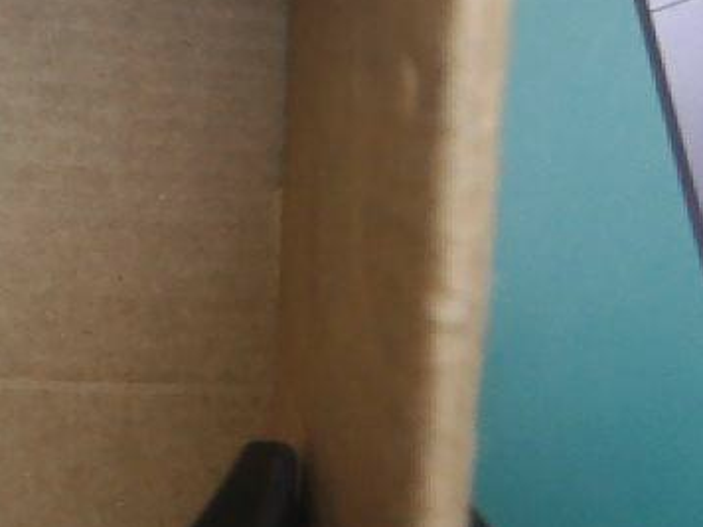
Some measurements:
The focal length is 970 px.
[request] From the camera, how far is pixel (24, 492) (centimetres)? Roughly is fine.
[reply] Estimated at 16 cm.
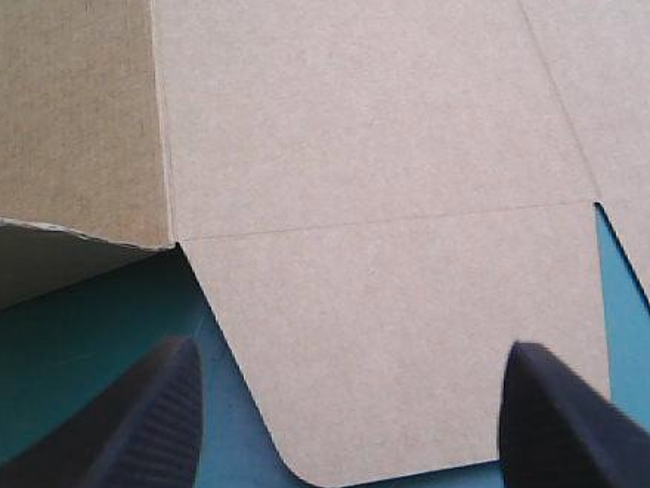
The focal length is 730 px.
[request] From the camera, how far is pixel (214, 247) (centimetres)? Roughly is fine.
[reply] Estimated at 31 cm.
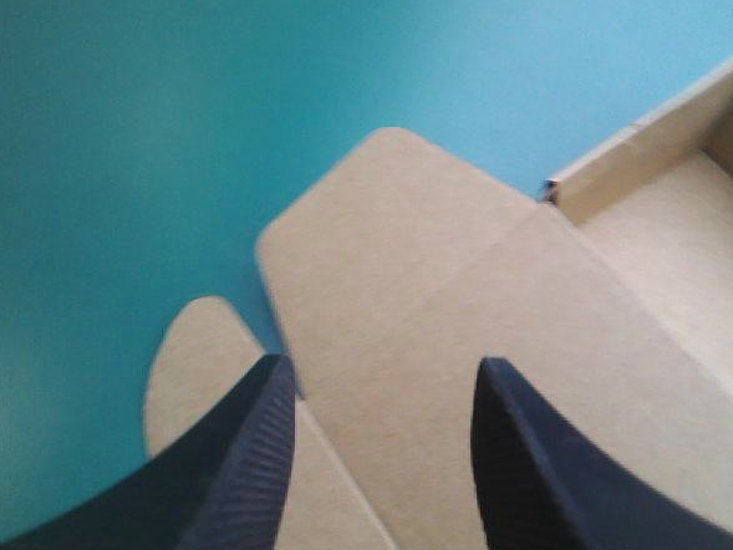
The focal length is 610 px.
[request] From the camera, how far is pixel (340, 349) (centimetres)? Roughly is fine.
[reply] Estimated at 39 cm.
